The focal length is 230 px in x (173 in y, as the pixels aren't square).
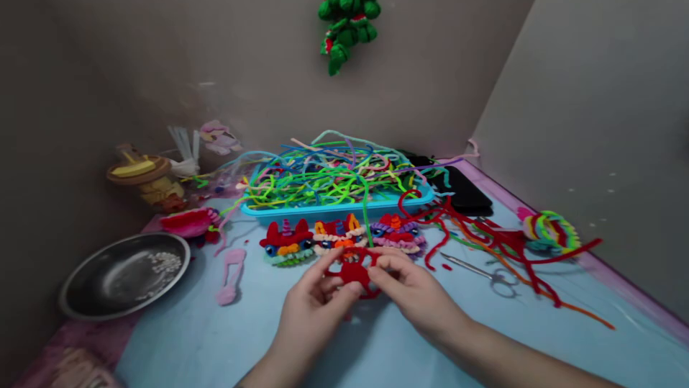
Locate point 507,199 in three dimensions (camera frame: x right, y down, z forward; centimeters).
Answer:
(34.9, 1.4, 51.3)

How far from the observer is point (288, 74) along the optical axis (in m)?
0.393

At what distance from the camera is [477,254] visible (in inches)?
15.84

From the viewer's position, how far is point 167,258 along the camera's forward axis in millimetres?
391

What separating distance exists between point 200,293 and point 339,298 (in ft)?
0.745

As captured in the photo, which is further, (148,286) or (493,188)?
(493,188)

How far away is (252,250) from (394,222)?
0.254 meters

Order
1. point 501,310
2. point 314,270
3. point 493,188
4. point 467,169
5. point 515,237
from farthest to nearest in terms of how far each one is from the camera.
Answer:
1. point 467,169
2. point 493,188
3. point 515,237
4. point 501,310
5. point 314,270

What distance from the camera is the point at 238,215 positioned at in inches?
18.49

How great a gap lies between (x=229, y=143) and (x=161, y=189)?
17.7cm

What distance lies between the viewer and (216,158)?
55.9 centimetres

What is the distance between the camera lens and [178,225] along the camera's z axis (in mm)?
382

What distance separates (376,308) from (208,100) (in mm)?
530

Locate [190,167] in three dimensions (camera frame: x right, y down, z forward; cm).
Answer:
(-35.6, -8.0, 49.7)

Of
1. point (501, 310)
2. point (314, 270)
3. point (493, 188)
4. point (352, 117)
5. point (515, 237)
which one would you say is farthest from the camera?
point (493, 188)

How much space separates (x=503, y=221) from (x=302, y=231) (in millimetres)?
376

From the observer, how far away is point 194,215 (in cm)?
38.1

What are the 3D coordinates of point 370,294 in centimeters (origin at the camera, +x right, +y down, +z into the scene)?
(3.1, 16.3, 30.9)

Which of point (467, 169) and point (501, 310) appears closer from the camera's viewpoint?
point (501, 310)

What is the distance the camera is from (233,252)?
15.88 inches

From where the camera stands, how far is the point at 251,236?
43.7 cm

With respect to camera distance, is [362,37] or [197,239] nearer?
[362,37]

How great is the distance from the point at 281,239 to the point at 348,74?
42.7 cm
